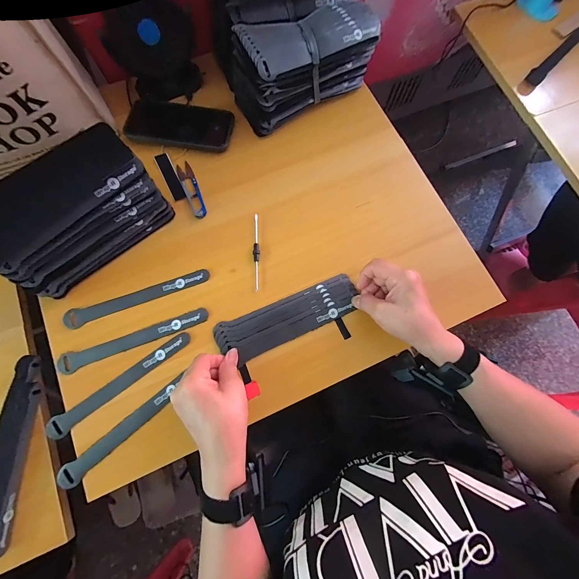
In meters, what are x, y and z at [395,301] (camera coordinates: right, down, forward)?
(0.124, 0.014, 0.338)

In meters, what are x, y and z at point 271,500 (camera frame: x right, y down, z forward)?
(-0.025, 0.285, 0.393)

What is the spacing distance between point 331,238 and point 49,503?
52.6 centimetres

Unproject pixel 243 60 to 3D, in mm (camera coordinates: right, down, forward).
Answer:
(-65, -322, 396)

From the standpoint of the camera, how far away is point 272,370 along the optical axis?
0.381m

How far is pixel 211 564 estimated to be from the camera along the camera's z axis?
0.932 ft

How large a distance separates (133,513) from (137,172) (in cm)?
93.3

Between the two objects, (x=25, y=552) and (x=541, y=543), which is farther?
(x=25, y=552)

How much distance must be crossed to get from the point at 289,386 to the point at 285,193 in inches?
11.07

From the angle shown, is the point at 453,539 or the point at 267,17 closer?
the point at 453,539

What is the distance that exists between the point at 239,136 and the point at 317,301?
0.298m

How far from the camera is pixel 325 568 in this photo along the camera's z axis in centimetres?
23.5

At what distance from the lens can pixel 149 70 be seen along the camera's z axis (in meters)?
0.437

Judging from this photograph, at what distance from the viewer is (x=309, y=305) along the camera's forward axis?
395 mm

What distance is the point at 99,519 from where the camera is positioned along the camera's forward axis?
80.3 cm

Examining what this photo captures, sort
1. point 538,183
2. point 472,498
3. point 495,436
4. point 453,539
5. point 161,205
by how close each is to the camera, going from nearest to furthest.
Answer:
point 453,539
point 472,498
point 495,436
point 161,205
point 538,183

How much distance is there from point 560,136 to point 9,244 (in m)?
1.455

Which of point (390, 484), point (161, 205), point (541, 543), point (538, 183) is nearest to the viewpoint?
point (541, 543)

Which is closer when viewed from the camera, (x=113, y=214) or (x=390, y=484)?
(x=390, y=484)

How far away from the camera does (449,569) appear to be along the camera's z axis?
7.87 inches

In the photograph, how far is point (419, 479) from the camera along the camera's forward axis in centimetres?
26.9

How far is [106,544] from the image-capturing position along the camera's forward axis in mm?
797

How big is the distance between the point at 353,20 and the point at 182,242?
40.1 centimetres
